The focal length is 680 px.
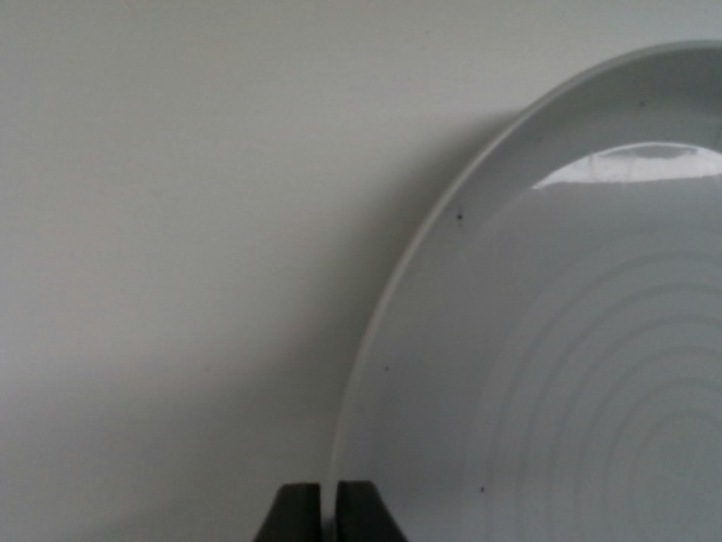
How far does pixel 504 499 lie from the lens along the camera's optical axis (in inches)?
5.72

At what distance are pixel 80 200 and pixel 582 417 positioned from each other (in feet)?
0.374

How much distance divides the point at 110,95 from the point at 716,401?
0.150m

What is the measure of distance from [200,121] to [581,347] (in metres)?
0.093

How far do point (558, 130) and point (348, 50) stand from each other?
0.047 meters

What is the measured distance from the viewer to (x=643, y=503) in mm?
157

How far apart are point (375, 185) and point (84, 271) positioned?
6.1 centimetres

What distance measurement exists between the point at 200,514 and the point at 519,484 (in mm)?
67

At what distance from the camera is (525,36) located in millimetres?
152

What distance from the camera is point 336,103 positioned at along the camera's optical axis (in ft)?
0.467

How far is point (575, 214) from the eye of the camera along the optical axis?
147 millimetres

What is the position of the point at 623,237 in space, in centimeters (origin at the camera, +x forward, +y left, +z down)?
(15.1, -5.8, -0.7)

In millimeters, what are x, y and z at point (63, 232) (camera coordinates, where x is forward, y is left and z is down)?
(131, 57, -7)

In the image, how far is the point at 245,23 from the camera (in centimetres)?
13.7

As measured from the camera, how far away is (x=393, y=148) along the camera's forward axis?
145 millimetres

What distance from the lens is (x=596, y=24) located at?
0.521 feet

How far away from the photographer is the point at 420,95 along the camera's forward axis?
0.147 meters

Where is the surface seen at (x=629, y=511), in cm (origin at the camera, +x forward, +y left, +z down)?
(15.6, -6.1, 5.5)
